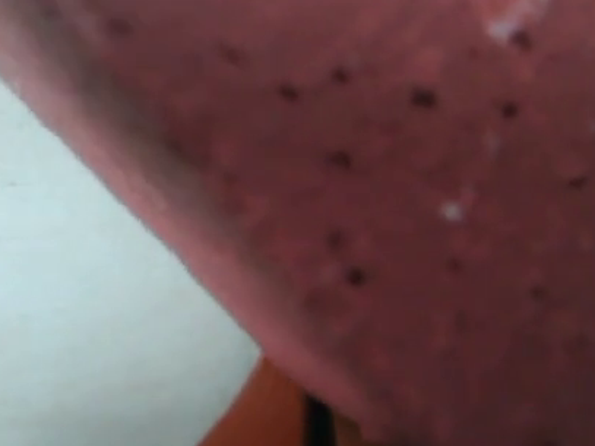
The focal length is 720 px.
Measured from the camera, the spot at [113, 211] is 0.14 m away.
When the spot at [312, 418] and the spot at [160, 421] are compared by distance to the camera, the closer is the spot at [312, 418].
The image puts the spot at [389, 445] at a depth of 0.08 m.
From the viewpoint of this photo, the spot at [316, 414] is 0.10 m away.
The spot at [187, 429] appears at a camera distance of 0.14 m.
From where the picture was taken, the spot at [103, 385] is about 0.14 m away.
